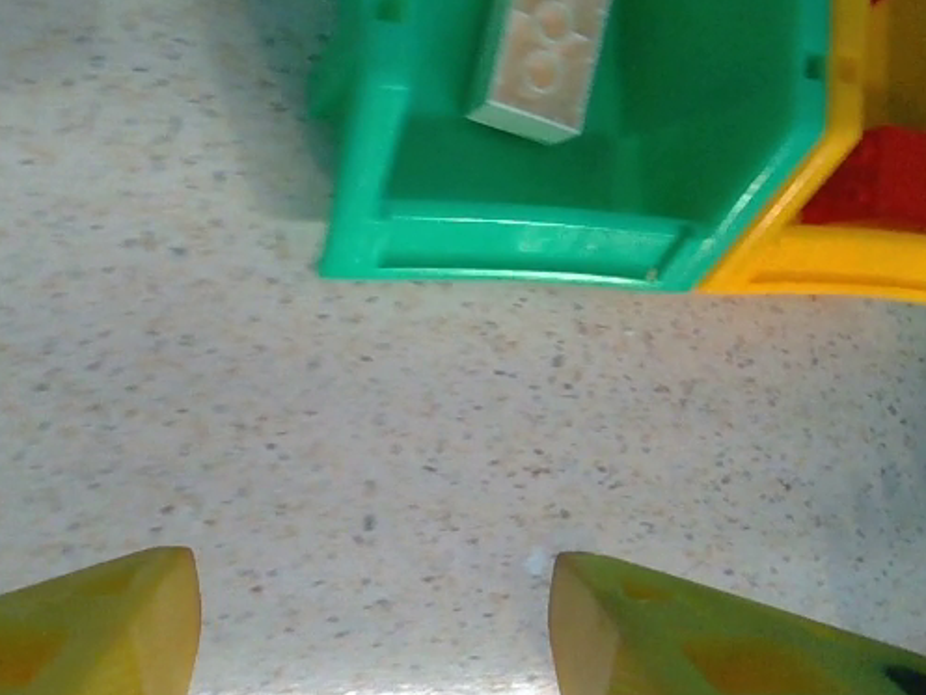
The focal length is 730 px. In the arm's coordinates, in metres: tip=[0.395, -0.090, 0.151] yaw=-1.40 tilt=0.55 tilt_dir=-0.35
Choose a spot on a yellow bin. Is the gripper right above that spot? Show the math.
Yellow bin: at (895, 49)
Where the gripper would land: (245, 432)
Error right in the image ≈ 0.248 m
Error up in the image ≈ 0.140 m
Image right, in the arm's axes = (cos(yaw), sin(yaw)) = (cos(-1.40), sin(-1.40)) = (0.170, -0.985)
Image up, in the arm's axes = (-sin(yaw), cos(yaw)) = (0.985, 0.170)
Move = error right × image right + error up × image up = 0.248 × (0.170, -0.985) + 0.140 × (0.985, 0.170) = (0.180, -0.220) m
Goal = tip + move = (0.395, -0.090) + (0.180, -0.220) = (0.575, -0.310) m
Length of the move = √(0.180² + (-0.220)²) = 0.284 m
Lined up (within 0.02 m)? 0.284 ≥ 0.02, so no
